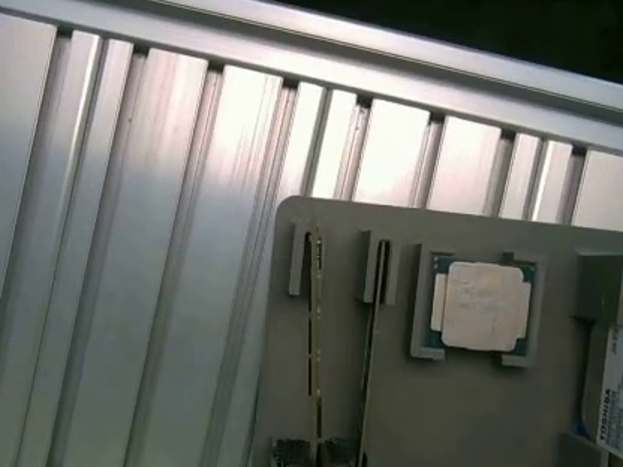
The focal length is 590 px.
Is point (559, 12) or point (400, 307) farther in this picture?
point (559, 12)

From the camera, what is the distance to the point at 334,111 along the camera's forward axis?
1.042 ft

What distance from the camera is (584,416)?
11.76 inches

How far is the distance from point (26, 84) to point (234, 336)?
0.170 metres

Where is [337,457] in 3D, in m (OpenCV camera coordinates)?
(0.006, 0.053, 0.136)

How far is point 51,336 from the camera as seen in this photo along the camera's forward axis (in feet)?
0.982

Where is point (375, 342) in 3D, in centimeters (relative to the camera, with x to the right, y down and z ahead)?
(3.1, 5.3, 28.7)

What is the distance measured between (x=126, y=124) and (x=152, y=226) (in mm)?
55

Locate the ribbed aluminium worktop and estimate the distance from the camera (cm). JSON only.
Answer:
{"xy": [80, 282], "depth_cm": 30.2}

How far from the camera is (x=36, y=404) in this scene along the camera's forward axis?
0.297 meters

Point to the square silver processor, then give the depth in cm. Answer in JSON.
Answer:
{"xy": [479, 309], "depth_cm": 29.6}

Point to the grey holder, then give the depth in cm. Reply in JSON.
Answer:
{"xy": [470, 433], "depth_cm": 30.5}

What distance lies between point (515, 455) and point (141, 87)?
0.277 meters

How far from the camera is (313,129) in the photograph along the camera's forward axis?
12.47 inches

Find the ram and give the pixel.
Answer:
[313, 345]

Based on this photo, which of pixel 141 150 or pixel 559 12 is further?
pixel 559 12

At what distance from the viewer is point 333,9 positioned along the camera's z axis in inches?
45.07

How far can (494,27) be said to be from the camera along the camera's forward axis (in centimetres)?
117.3

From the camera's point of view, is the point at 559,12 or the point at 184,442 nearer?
the point at 184,442

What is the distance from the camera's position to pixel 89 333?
0.301m

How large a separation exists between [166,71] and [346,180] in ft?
0.361
